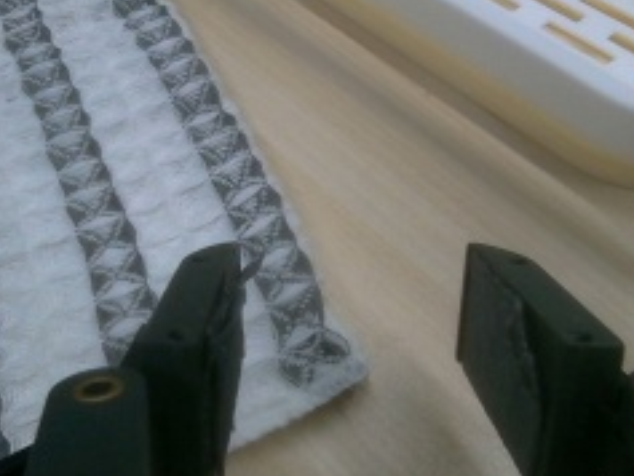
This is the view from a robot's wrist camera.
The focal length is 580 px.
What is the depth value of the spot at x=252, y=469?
11.9cm
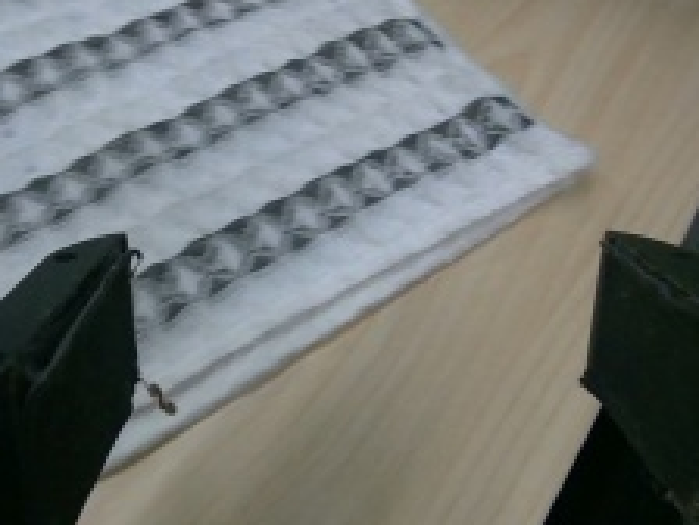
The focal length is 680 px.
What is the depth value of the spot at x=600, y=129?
19.4cm
